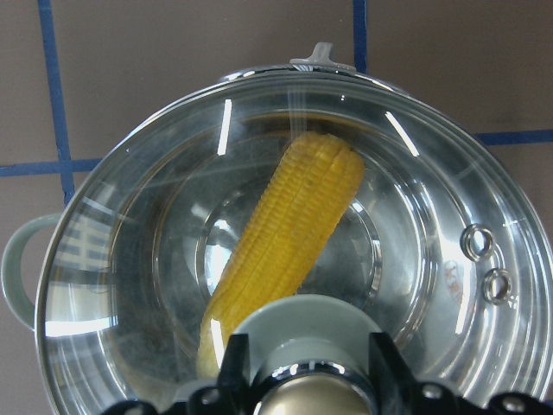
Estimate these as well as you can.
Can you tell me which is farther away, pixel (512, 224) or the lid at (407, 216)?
The more distant is the lid at (407, 216).
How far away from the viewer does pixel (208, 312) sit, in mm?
It's 256 mm away.
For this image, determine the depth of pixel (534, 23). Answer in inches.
Depth: 11.9 in.
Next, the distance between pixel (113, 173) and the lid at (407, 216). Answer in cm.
Somewhere around 18.2 cm.
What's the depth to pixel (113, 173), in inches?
Estimated at 7.3 in.
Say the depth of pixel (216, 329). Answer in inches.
Roughly 9.9 in from the viewpoint.
